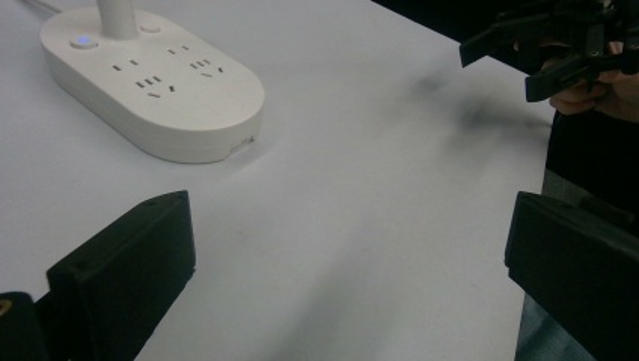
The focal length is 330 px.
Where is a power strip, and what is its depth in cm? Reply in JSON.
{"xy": [177, 95], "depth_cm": 21.7}
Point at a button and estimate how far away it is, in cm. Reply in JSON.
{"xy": [83, 42], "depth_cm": 22.6}
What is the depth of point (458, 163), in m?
0.305
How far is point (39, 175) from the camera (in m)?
0.187
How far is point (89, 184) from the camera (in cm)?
19.2
